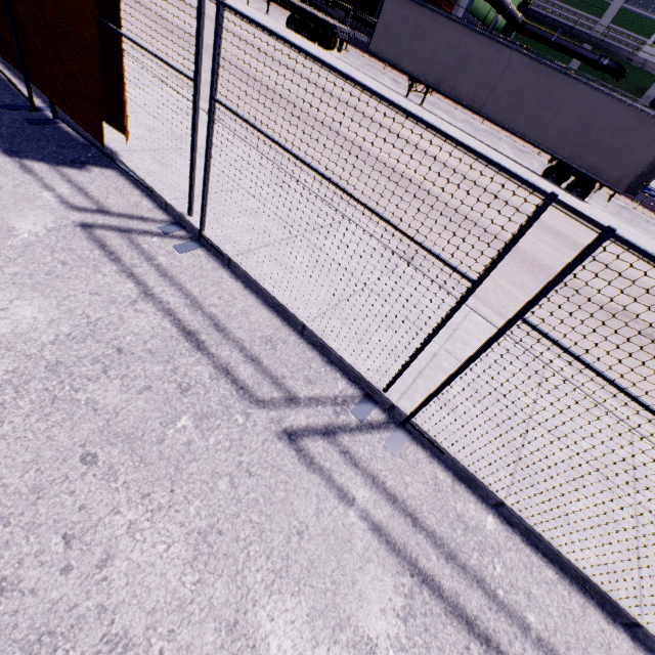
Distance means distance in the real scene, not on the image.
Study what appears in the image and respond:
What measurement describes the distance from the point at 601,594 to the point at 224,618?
301 cm

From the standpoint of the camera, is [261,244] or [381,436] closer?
[381,436]

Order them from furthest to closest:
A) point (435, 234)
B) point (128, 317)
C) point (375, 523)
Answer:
1. point (435, 234)
2. point (128, 317)
3. point (375, 523)

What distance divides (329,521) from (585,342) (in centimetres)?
614

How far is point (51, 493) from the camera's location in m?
2.03

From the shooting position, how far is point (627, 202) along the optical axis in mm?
19375

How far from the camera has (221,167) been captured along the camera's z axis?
208 inches

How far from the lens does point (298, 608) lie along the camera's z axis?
2.06 metres

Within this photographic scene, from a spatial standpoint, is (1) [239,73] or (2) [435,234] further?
(1) [239,73]

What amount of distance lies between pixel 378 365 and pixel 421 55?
20.6 m

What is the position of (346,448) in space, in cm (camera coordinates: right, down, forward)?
(17, 107, 290)

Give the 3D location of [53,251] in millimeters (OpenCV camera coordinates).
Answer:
(-2720, -758, 3254)

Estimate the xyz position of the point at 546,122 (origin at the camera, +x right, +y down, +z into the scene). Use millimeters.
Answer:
(10112, -9496, 15156)

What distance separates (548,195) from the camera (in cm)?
185

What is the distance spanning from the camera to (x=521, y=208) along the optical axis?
11062mm

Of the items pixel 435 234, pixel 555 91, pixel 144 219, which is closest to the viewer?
pixel 144 219

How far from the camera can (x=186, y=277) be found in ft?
11.9

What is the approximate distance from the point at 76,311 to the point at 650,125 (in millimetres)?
20089

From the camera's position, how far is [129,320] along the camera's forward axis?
9.91 ft

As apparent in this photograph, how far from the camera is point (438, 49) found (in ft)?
54.6

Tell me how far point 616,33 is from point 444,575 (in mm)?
51935

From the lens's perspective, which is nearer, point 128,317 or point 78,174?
point 128,317

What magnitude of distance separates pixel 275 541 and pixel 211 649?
2.00 feet
